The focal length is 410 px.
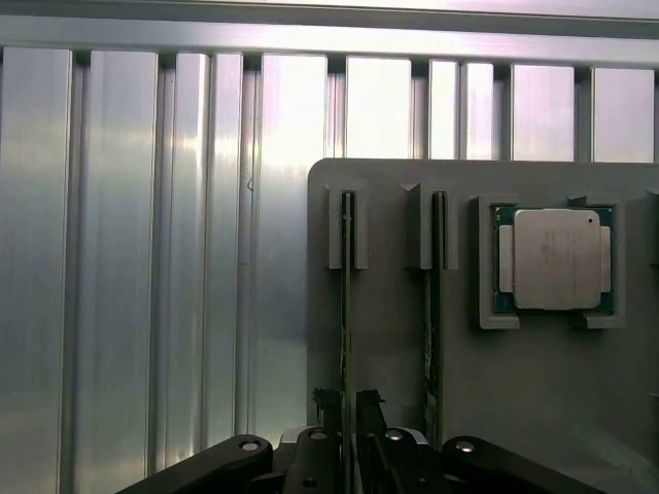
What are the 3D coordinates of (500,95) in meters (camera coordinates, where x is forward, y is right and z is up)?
(0.196, 0.084, 0.076)

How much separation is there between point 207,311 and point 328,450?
10.5 centimetres

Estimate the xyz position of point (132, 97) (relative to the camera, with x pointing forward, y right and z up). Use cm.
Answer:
(18.8, -9.2, 7.2)

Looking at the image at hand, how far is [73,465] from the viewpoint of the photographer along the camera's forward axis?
7.26 inches

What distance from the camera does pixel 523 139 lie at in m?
0.19

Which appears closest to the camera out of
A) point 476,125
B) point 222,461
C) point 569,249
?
point 222,461

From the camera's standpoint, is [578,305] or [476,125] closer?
[578,305]

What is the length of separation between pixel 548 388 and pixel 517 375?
0.052 ft

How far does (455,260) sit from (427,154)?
59mm

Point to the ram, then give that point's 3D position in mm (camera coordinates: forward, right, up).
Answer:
(346, 257), at (158, 7, -2)

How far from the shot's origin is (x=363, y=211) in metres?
0.16

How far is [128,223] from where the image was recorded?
18.7 centimetres

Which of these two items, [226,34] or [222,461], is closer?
[222,461]

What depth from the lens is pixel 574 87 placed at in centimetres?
19.8

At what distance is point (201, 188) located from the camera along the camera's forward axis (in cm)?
18.9

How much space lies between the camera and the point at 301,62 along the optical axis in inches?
7.53

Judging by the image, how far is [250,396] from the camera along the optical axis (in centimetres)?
18.6

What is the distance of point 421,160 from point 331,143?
4.3cm
